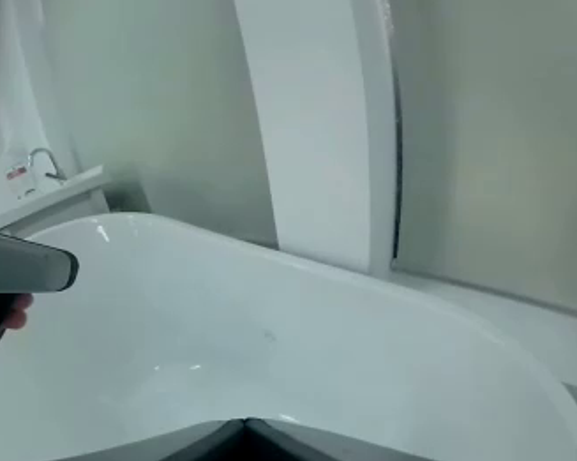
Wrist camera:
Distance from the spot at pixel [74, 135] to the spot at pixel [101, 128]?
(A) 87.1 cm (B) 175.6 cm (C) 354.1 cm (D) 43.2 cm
(D)
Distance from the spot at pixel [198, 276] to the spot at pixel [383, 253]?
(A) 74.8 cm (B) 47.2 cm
(B)
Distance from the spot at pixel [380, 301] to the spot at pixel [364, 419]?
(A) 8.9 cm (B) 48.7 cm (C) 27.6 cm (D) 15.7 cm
(C)
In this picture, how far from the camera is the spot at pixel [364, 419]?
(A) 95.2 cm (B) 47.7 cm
(B)
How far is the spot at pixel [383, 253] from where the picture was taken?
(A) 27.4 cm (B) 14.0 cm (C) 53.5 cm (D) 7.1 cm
(C)
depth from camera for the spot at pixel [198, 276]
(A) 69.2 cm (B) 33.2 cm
(A)
